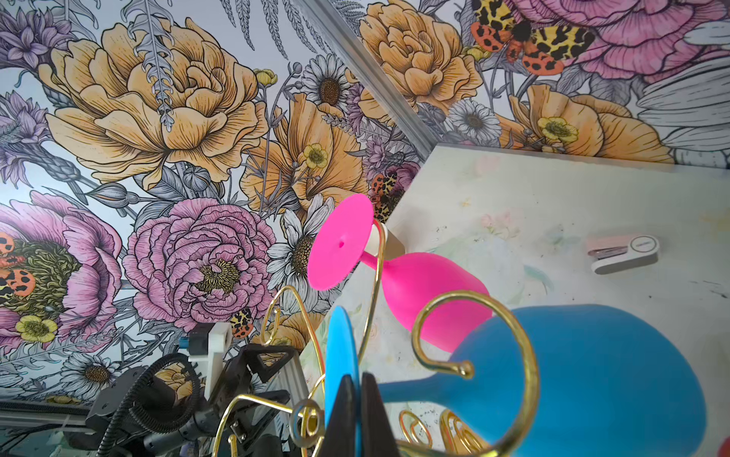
<question>The surface at 307,100 to the surface at 124,49, how far?</question>
<answer>32.3 cm</answer>
<question>I'm wondering how far the surface at 558,287 is from the surface at 412,81.</question>
<answer>48.0 cm</answer>
<question>What is the depth value of the surface at 124,49?</question>
<answer>44.5 cm</answer>
